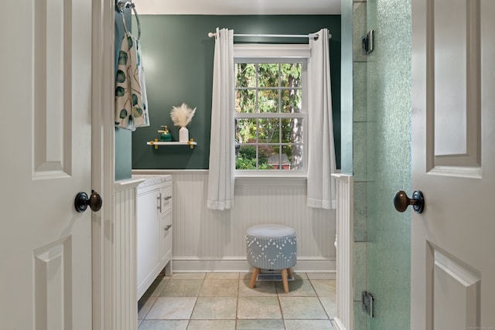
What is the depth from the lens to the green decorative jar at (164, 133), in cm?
278.3
